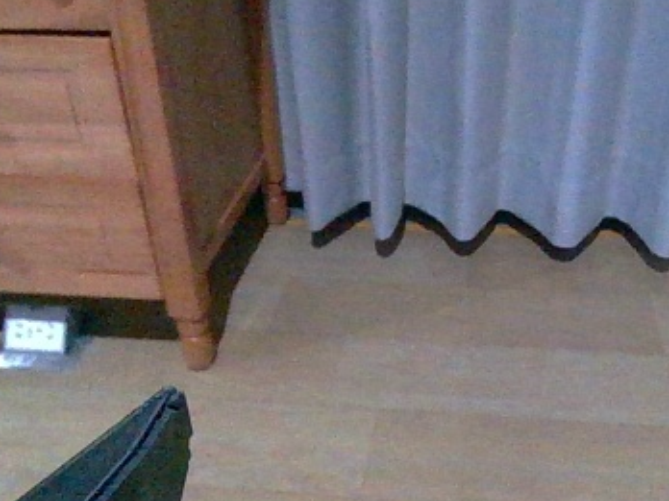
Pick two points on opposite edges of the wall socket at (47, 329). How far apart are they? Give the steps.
True size: about 8.6 cm
Endpoints: (5, 327), (72, 331)
Size in the image = sqrt((72 - 5)^2 + (331 - 327)^2) = 67 px
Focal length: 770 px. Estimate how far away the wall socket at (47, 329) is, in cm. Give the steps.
Distance from the camera = focal length * true size / size in the image = 770 * 8.6 / 67 = 98.8 cm
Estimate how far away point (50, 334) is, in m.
0.96
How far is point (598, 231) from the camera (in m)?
1.20
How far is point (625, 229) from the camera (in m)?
1.21
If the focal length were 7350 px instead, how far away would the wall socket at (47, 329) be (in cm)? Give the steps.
Distance from the camera = focal length * true size / size in the image = 7350 * 8.6 / 67 = 943.4 cm
